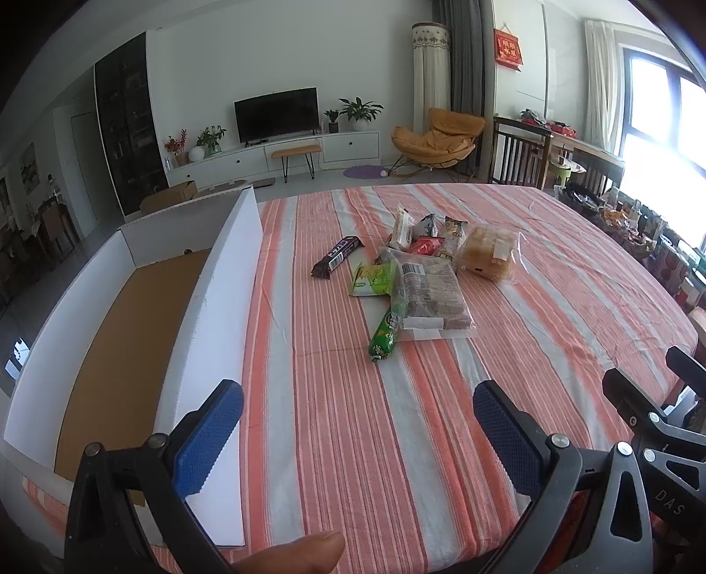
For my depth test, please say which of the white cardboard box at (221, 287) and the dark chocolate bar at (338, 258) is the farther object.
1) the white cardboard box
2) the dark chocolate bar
2

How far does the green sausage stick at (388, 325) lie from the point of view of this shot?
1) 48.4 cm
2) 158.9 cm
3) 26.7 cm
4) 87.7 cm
3

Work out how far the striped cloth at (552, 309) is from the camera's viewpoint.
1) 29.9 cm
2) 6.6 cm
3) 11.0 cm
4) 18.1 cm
1

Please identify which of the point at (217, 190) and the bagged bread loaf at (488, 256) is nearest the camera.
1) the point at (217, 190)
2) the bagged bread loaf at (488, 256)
2

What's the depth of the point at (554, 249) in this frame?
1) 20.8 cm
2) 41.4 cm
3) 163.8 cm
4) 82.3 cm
2

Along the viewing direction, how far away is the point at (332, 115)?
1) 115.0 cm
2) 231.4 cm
2

